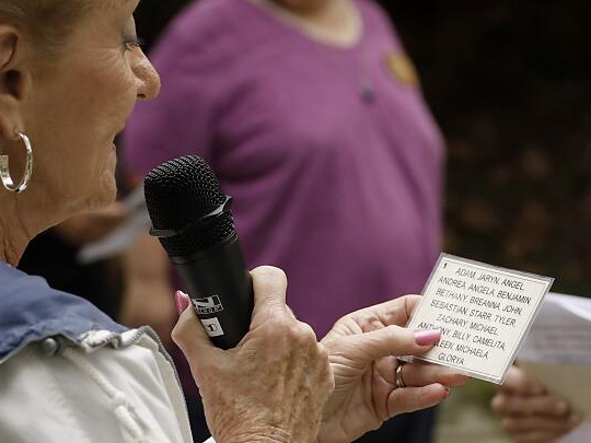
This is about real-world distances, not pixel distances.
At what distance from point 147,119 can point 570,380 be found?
210cm

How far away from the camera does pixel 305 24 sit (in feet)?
15.7

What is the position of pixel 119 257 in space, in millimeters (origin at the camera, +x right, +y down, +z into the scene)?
(-581, 119, 5093)

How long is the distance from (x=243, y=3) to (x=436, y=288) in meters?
2.79

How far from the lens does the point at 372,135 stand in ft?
15.1

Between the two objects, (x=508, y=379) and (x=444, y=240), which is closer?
(x=508, y=379)

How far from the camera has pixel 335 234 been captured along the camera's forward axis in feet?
14.5

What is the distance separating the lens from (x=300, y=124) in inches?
176

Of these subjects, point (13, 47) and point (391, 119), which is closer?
point (13, 47)

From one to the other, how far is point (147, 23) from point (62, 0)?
9.62m

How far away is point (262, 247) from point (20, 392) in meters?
3.06

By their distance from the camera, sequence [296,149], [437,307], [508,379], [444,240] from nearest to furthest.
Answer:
1. [437,307]
2. [508,379]
3. [296,149]
4. [444,240]

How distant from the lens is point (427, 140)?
4.80 meters

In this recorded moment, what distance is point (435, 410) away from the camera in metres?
5.28

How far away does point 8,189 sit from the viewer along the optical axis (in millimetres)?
1654

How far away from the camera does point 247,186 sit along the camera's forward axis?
177 inches

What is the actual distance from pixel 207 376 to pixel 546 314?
0.98 m

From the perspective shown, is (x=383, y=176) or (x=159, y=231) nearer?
(x=159, y=231)

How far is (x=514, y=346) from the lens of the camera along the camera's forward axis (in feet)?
6.32

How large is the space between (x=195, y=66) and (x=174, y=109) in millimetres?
152

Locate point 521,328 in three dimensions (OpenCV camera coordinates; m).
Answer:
(0.28, 0.13, 1.94)

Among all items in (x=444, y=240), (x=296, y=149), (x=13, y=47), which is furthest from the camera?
(x=444, y=240)

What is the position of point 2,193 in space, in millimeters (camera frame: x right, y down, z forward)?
(-316, -31, 1658)
